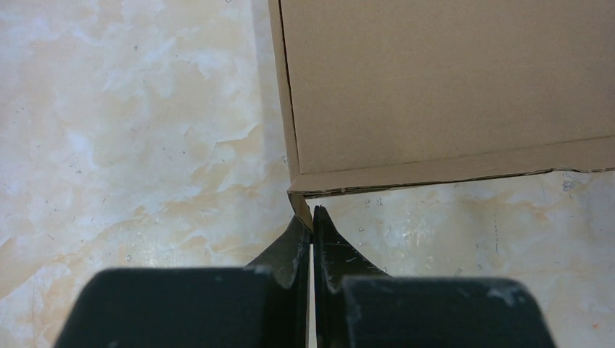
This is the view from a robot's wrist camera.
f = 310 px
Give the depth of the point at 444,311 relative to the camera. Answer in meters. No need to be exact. 0.03 m.
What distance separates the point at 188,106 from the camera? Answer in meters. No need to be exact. 0.18 m.
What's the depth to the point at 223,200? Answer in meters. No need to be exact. 0.18 m.
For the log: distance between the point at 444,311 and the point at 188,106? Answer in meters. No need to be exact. 0.18 m.
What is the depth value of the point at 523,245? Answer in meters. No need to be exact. 0.18 m.
